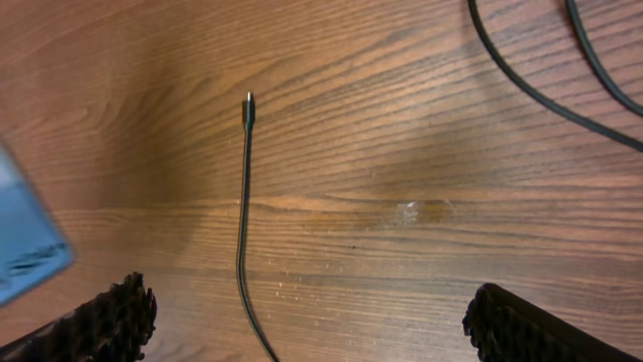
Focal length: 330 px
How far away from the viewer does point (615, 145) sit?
20 centimeters.
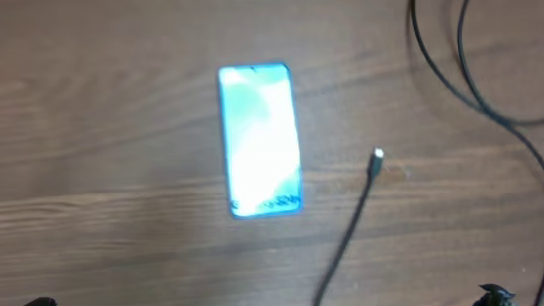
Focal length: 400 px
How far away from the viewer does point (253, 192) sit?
42 centimeters.
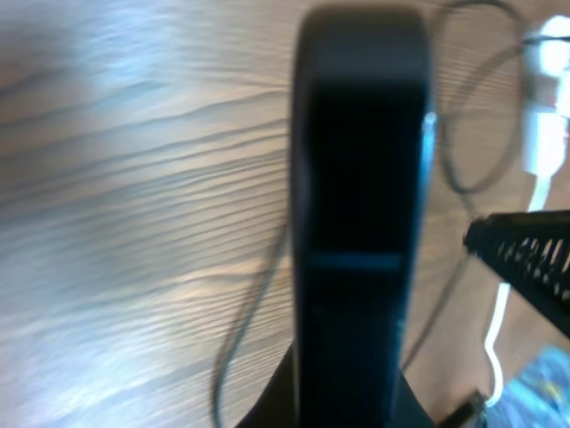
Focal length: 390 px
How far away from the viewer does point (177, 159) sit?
24 centimeters.
